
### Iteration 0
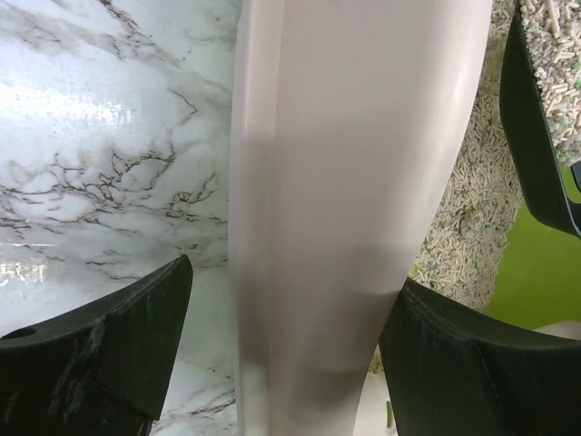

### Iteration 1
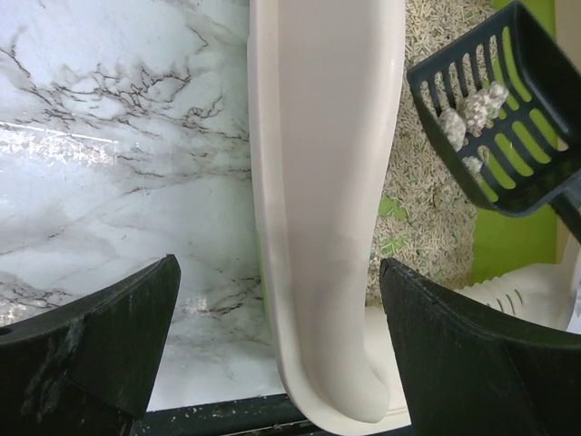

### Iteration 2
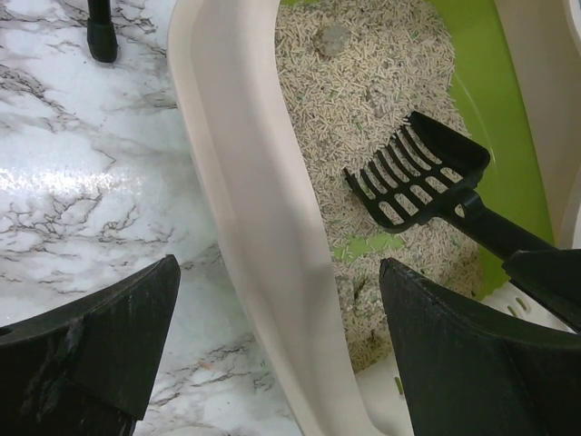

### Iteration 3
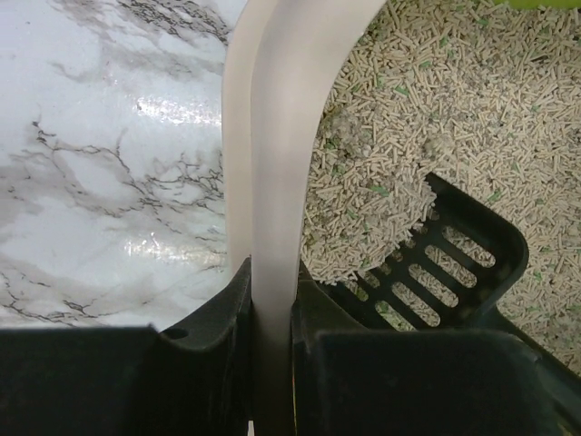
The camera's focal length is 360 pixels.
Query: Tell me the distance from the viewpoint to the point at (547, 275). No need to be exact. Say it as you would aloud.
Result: Two hundred forty-eight millimetres.
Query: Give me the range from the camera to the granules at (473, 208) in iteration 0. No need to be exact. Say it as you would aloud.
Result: Two hundred eighty-five millimetres.
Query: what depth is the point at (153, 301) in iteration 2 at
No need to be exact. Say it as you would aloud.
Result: One hundred twenty-two millimetres.
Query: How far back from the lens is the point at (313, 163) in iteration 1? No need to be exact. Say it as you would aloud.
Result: One hundred fifty-four millimetres.
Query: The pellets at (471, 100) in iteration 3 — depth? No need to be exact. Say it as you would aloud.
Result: Two hundred nineteen millimetres.
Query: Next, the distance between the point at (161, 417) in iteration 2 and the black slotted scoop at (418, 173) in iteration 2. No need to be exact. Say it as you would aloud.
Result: Two hundred eighty-four millimetres.
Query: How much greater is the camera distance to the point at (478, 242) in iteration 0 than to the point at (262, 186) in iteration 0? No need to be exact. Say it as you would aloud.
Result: One hundred seventy-five millimetres.
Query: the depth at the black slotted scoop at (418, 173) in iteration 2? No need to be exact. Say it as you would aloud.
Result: Three hundred one millimetres.
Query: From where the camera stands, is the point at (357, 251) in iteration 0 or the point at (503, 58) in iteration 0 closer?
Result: The point at (357, 251) in iteration 0.
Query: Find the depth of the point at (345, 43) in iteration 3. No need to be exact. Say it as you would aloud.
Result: Eighty-two millimetres.
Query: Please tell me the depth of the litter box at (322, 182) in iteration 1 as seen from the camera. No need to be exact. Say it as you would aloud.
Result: One hundred fifty-two millimetres.
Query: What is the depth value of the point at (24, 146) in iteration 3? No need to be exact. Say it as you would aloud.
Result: Two hundred twenty-four millimetres.
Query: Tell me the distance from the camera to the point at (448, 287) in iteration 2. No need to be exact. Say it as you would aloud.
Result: Three hundred sixty-three millimetres.
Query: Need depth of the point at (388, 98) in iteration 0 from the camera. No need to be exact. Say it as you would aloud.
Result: Ninety-one millimetres.
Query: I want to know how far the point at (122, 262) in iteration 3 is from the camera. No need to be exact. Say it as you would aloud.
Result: Two hundred thirty-nine millimetres.
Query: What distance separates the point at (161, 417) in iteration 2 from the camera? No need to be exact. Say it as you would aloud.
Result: Two hundred seventy millimetres.
